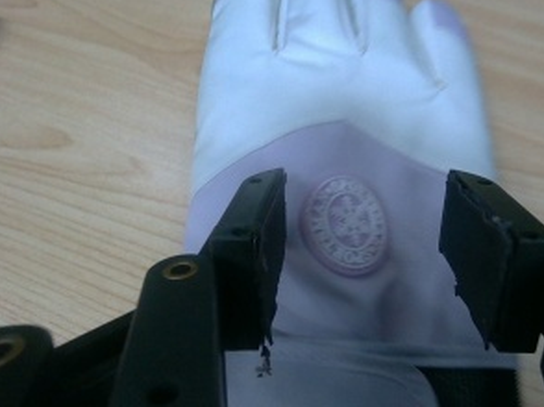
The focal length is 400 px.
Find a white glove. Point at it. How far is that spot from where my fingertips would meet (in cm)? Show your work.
Where the fingertips would meet: at (356, 208), depth ≈ 11.2 cm
White glove: at (341, 97), depth ≈ 13.9 cm
Forward = object depth - fingertip depth = 13.9 - 11.2 = 2.7 cm
Right of the fingertips ≈ -0.3 cm
Down from the fingertips ≈ -3.7 cm
Straight-line distance = sqrt(forward^2 + right^2 + down^2) = sqrt(2.7^2 + (-0.3)^2 + (-3.7)^2) = 4.6 cm
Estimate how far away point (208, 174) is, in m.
0.129
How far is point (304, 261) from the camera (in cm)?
11.6
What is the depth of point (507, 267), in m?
0.071
